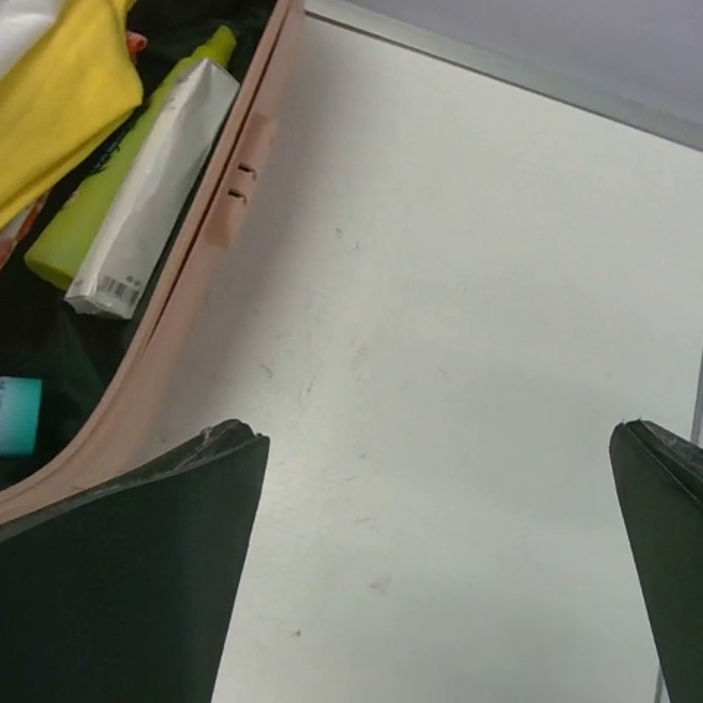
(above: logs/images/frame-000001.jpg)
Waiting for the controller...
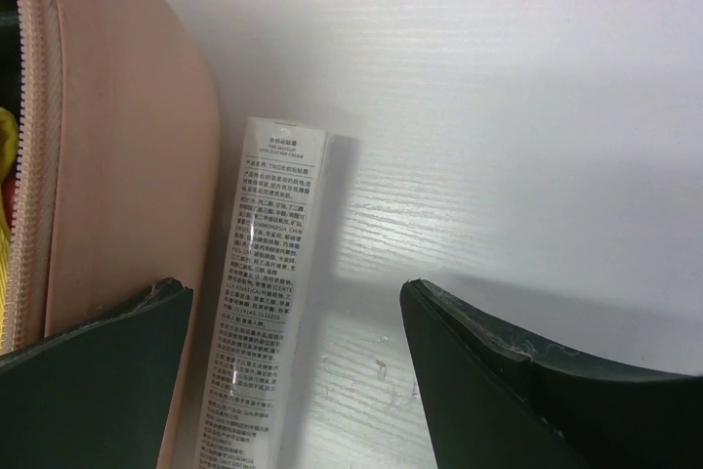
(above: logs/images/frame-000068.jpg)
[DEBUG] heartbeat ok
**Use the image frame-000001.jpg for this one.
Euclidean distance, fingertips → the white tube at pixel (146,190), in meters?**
Approx. 0.282 m

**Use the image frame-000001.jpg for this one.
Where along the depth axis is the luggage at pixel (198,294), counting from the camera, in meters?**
Approx. 0.325 m

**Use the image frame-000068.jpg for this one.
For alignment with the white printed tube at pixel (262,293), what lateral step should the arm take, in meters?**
0.013 m left

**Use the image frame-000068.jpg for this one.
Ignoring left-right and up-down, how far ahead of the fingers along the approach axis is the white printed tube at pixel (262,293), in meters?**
Approx. 0.009 m

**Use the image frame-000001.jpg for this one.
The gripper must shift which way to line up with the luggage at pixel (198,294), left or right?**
Left

